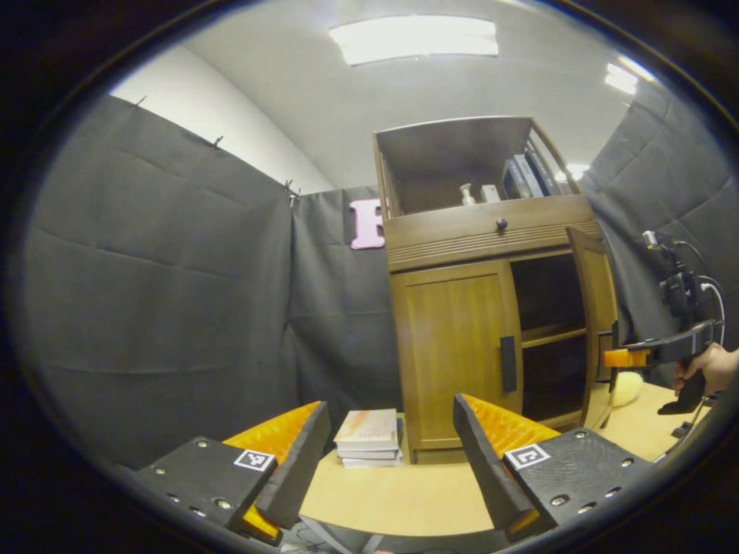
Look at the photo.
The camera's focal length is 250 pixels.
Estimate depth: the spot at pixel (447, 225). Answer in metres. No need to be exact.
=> 0.58 m
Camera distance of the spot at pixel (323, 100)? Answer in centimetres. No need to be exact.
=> 157 cm
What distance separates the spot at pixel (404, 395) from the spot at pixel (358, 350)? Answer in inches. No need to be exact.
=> 29 in
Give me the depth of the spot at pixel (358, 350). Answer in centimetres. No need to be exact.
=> 124 cm
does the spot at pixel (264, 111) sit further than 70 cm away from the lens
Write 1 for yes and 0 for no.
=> 1
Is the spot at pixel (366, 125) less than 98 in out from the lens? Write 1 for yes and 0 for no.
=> 1
